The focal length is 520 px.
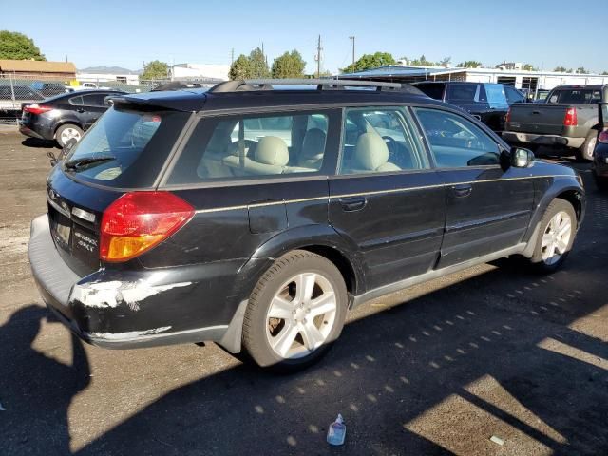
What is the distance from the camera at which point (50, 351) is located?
342 cm

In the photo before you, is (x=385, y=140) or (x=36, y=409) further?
(x=385, y=140)

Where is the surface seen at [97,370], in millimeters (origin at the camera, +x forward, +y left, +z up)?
(3234, 1295, -890)

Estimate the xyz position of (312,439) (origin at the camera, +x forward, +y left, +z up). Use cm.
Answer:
(265, -4, -109)

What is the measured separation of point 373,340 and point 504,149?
6.80 ft

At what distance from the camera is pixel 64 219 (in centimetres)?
309

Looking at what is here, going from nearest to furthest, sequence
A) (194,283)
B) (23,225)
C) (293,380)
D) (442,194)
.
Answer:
(194,283) < (293,380) < (442,194) < (23,225)

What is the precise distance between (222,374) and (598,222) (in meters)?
6.00

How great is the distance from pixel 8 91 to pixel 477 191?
19.1 meters

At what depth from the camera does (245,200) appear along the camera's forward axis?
285 centimetres

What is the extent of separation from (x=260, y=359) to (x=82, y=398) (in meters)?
1.03

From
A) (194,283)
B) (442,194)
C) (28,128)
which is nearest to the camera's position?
(194,283)

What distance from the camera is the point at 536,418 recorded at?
284 centimetres

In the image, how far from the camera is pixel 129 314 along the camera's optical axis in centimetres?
261

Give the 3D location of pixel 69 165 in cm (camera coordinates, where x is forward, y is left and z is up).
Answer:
(337, 153, 41)

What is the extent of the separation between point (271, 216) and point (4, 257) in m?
3.68

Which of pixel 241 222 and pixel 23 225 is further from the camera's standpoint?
pixel 23 225

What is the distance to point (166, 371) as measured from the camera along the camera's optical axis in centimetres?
323

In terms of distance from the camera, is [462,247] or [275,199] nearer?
[275,199]

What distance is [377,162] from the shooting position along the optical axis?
358cm

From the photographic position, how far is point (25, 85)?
60.6 ft

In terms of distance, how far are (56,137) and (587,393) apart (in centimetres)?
1260

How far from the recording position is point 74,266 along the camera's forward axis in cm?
296
